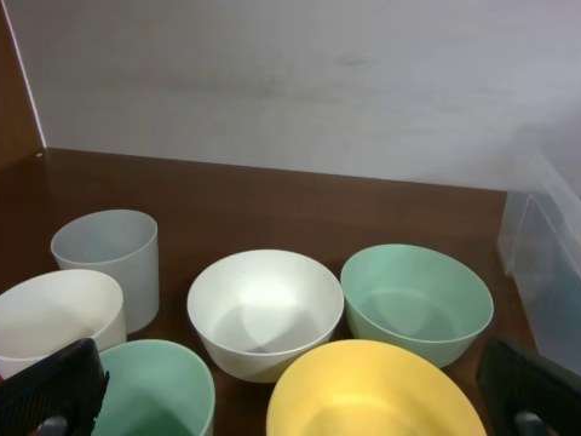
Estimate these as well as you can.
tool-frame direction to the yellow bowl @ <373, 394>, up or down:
Down
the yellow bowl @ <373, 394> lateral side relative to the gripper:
Right
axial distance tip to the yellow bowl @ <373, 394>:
11.5 centimeters
